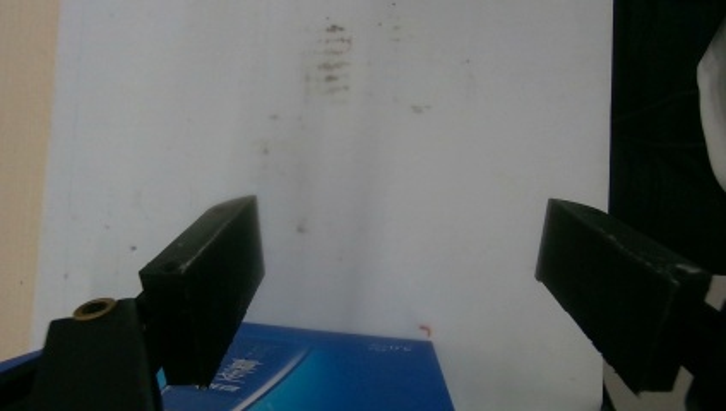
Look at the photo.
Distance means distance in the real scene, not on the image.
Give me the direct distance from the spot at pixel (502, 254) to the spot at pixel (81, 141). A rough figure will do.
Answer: About 393mm apart.
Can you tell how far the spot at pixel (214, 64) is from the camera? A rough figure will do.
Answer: That's 337mm.
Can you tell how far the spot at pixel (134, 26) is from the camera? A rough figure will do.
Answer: 344mm from the camera.
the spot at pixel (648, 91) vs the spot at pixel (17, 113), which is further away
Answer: It would be the spot at pixel (648, 91).
